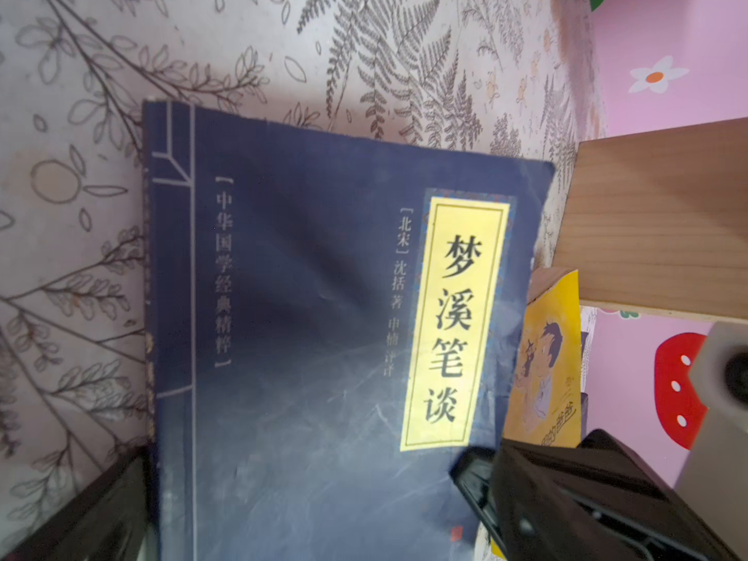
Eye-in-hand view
my fingertips and the navy book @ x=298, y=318, less than 80 mm apart? Yes or no?
yes

